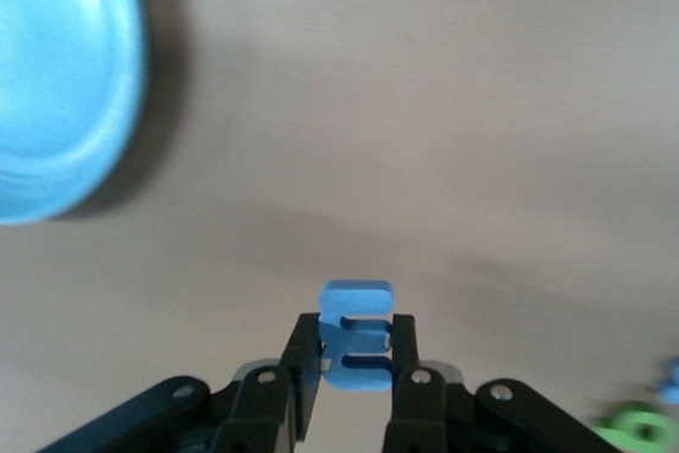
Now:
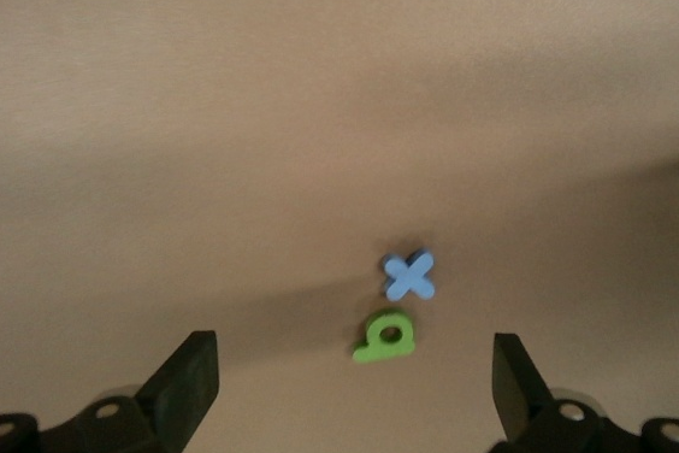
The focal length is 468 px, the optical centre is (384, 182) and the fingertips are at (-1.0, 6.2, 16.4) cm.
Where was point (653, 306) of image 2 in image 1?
out of view
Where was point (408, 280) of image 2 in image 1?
out of view
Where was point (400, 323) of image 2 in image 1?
[667, 427]
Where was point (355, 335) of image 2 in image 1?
[599, 410]
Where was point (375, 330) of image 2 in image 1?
[633, 420]
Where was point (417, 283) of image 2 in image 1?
out of view
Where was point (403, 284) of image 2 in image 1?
out of view
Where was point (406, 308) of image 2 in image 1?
[676, 416]
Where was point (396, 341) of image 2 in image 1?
[651, 441]
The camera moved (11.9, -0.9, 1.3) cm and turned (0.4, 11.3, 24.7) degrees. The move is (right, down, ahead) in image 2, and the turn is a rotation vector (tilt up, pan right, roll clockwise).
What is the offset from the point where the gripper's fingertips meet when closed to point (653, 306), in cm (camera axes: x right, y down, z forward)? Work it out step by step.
In image 1: out of view, so can't triangulate
Depth by eye ≈ 26.0 cm
Right of the camera ≈ 15.1 cm
Down from the camera ≈ 7.0 cm
From the fingertips = (right, down, depth) - fingertips = (15.1, 7.0, 26.0) - (-1.0, 6.2, 16.4) = (16.1, 0.8, 9.6) cm
Between the fingers? no
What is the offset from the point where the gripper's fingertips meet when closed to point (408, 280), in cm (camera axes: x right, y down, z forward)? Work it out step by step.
In image 1: out of view, so can't triangulate
Depth by eye ≈ 23.1 cm
Right of the camera = (x - centre x) * depth / focal length = (408 - 384) * 23.1 / 468 = 1.2 cm
Down from the camera = (y - centre y) * depth / focal length = (280 - 182) * 23.1 / 468 = 4.8 cm
From the fingertips = (right, down, depth) - fingertips = (1.2, 4.8, 23.1) - (-1.0, 6.2, 16.4) = (2.2, -1.4, 6.7) cm
Between the fingers? no
